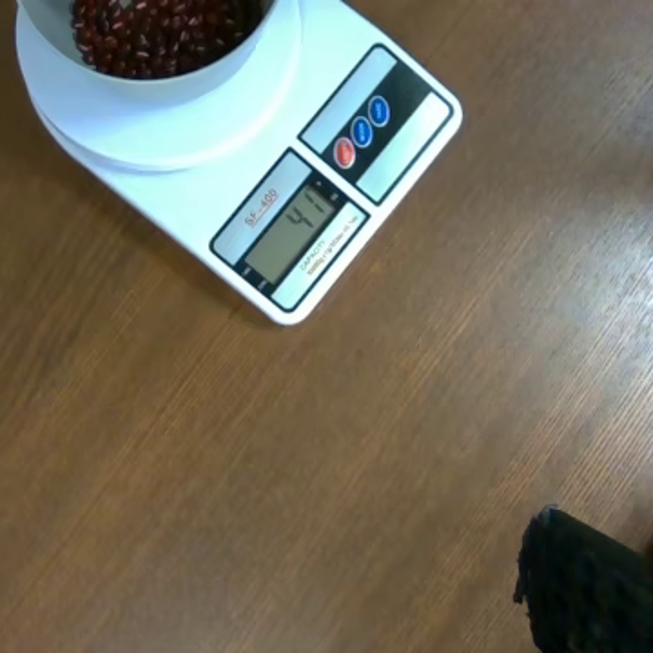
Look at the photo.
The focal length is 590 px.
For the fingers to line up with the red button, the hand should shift 47 millimetres right.
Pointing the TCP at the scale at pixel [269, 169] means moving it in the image up.
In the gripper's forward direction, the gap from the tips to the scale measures 238 millimetres.
